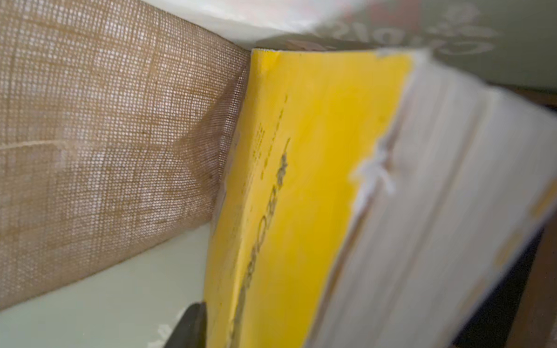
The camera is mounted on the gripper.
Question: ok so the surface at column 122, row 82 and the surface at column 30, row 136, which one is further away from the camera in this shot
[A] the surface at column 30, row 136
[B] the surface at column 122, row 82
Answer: [B]

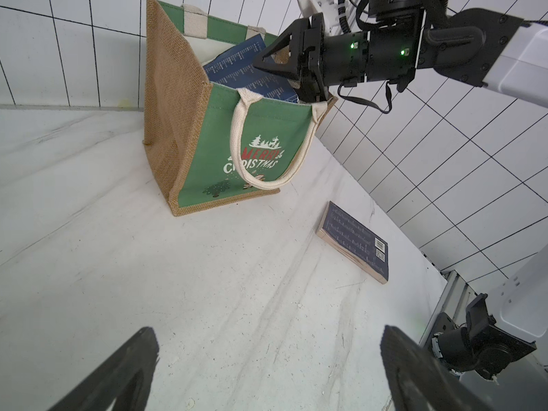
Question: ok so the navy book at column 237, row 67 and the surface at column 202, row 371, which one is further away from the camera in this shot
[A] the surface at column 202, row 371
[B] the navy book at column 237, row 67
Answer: [B]

